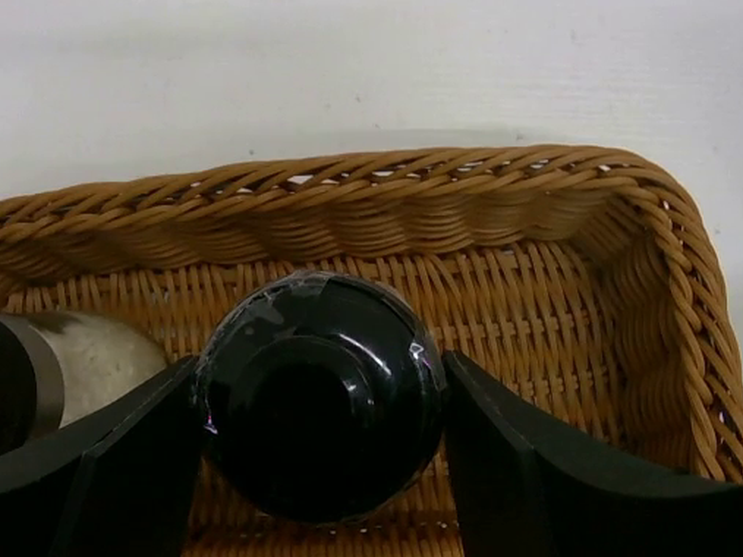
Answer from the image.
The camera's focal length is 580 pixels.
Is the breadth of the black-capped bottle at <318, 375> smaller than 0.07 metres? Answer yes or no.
yes
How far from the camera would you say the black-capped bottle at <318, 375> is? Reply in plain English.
0.112 metres from the camera.
